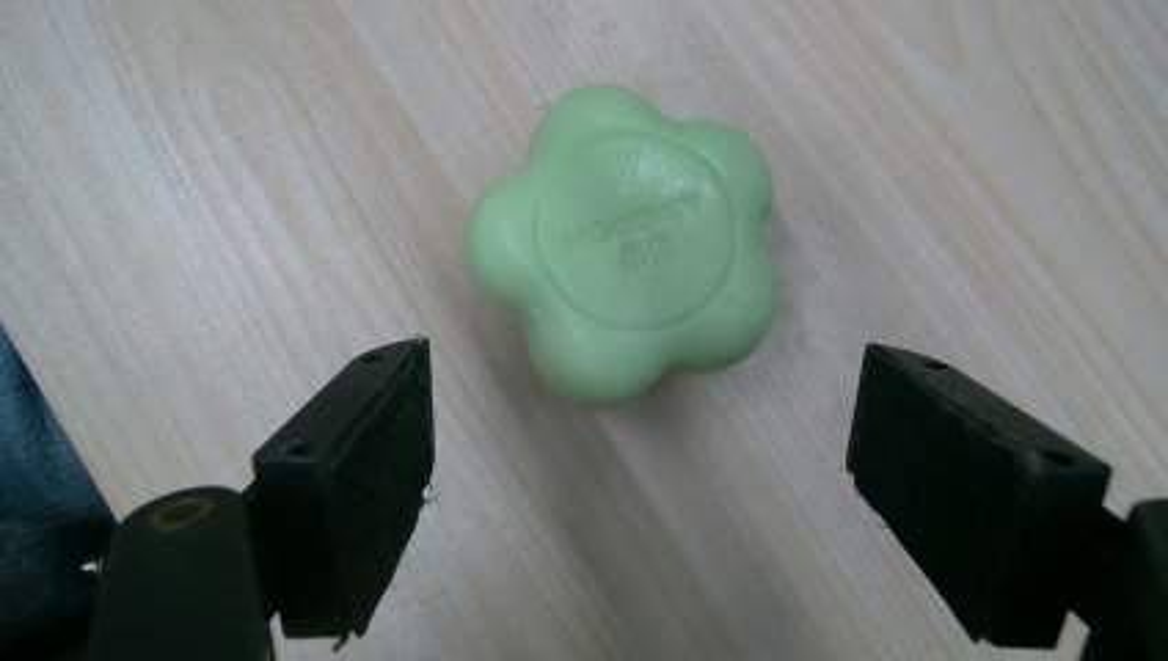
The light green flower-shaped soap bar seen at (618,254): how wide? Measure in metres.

around 0.058 m

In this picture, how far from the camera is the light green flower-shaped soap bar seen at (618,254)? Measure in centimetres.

around 11.5 cm

